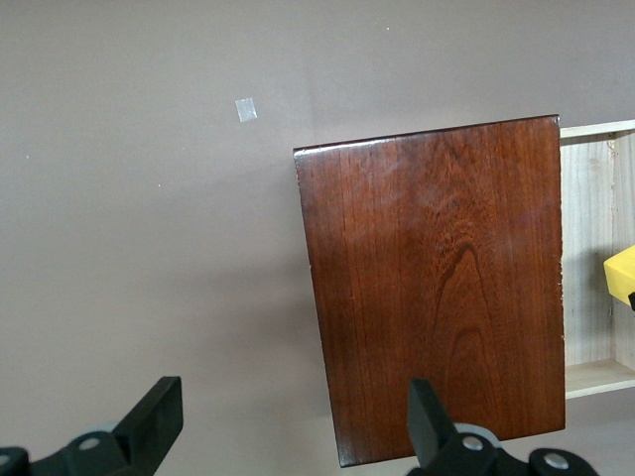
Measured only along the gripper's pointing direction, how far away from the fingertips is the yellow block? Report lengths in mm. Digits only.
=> 276
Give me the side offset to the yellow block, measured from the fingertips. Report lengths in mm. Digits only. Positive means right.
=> 354
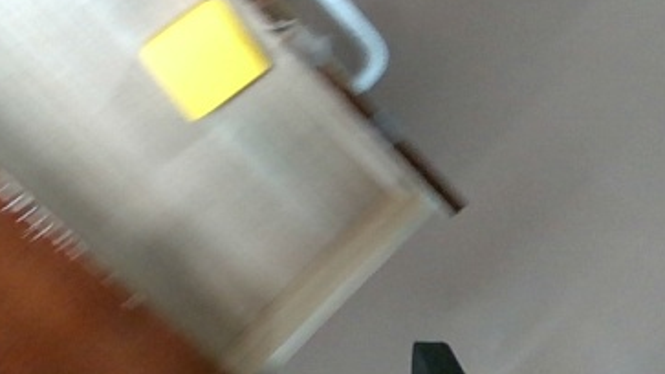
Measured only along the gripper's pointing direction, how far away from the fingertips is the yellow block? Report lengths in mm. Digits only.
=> 221
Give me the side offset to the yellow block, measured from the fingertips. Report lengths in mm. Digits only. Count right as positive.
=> -14
